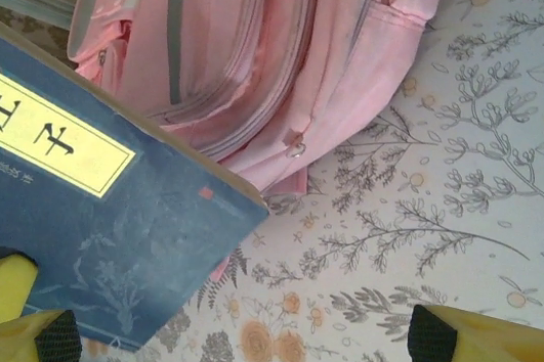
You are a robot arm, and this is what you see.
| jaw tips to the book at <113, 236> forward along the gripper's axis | 10.4 centimetres |
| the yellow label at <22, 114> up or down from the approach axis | Up |
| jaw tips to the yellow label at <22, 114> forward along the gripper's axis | 9.2 centimetres |
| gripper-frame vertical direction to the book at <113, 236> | Down |
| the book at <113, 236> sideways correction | Left: 6.5 centimetres |
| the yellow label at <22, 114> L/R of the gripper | Left |
